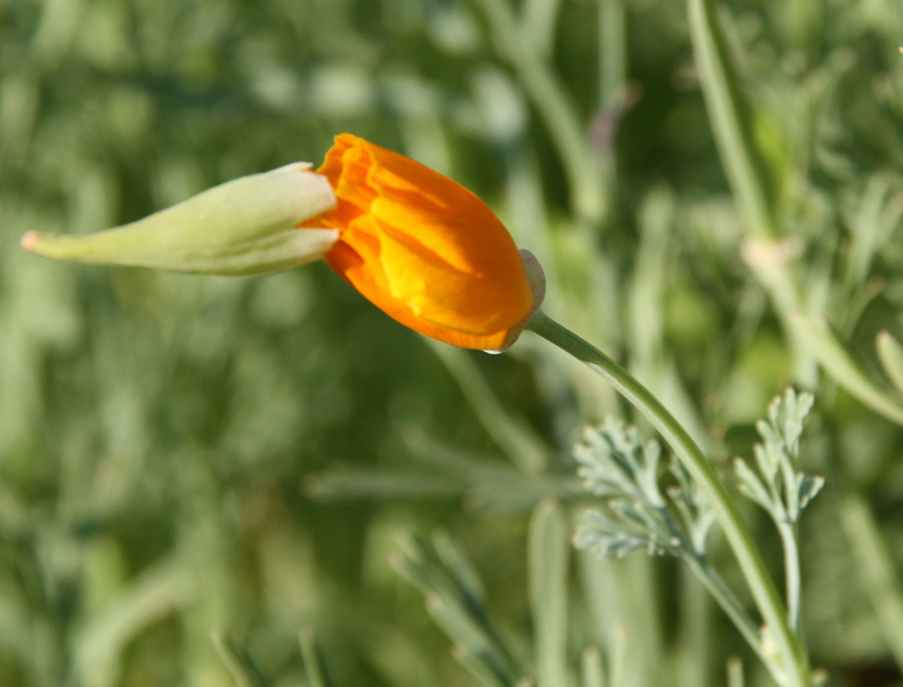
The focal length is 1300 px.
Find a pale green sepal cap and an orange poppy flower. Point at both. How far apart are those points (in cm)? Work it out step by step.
Pale green sepal cap: at (214, 230), depth ~ 11.6 cm
Orange poppy flower: at (347, 231), depth ~ 12.4 cm
Offset across the image ~ 1.1 cm
Depth offset = 12.4 - 11.6 = 0.8 cm
Total distance = sqrt(offset across the image**2 + depth offset**2) = sqrt(1.1**2 + 0.8**2) = 1.4 cm
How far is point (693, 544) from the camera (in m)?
0.14
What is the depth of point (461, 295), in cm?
12.4
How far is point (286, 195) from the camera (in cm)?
12.0
